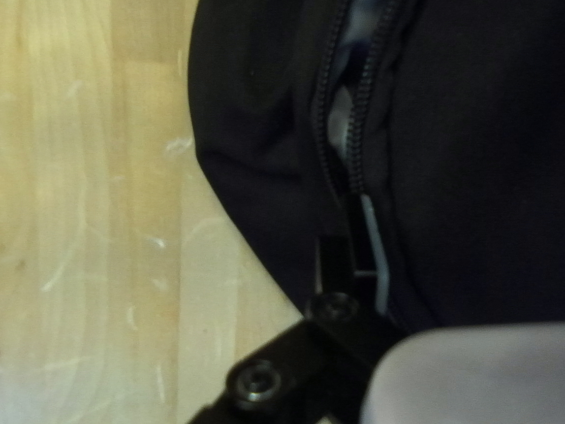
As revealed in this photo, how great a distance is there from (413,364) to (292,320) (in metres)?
0.196

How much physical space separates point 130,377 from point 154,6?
160 millimetres

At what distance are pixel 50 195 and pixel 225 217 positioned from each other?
73mm

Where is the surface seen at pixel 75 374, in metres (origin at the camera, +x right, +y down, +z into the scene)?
(-0.089, 0.070, 0.229)

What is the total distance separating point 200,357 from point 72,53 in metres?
0.145

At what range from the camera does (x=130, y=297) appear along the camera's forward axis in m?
0.231

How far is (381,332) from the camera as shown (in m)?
0.099

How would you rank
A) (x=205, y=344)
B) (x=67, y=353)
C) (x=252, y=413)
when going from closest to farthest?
(x=252, y=413) → (x=67, y=353) → (x=205, y=344)

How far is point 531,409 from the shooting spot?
6.8cm

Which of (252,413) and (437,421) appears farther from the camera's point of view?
(252,413)

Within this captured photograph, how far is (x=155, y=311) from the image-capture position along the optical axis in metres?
0.237

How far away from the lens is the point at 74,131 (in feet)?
0.679

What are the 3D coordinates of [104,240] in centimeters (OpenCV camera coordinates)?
(-7.4, 1.2, 22.1)

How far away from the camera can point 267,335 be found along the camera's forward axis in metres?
0.265

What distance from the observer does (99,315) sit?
0.745ft

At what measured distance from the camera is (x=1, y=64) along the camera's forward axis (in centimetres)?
19.3

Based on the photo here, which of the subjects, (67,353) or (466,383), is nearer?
(466,383)
